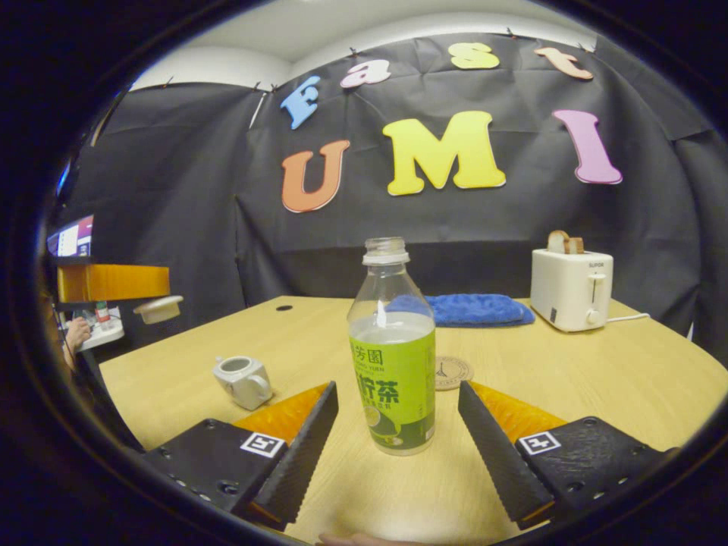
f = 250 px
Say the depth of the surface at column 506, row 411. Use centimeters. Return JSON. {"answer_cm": 8.3}
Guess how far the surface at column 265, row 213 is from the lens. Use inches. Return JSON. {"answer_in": 40.7}
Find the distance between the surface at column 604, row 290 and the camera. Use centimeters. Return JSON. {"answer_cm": 26.7}
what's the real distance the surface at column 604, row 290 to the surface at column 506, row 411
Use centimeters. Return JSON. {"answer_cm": 40.0}
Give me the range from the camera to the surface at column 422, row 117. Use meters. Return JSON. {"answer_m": 0.655}
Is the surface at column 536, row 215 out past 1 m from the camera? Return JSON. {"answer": false}
